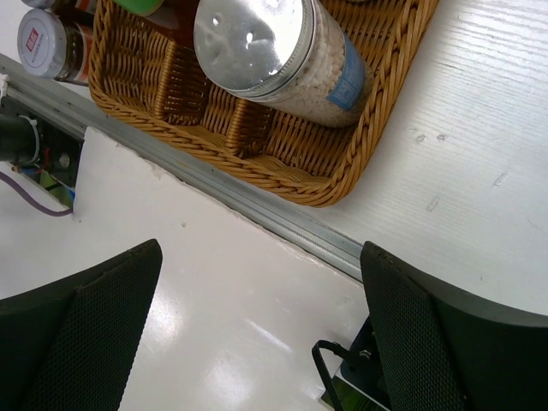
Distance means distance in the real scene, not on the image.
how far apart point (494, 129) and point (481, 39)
0.064 meters
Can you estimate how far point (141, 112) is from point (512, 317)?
0.331 meters
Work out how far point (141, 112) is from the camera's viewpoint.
0.323 meters
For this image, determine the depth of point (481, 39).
0.235 meters
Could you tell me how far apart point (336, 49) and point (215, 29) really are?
0.060 meters
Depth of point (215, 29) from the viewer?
0.149 meters
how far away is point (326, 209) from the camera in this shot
0.303 meters
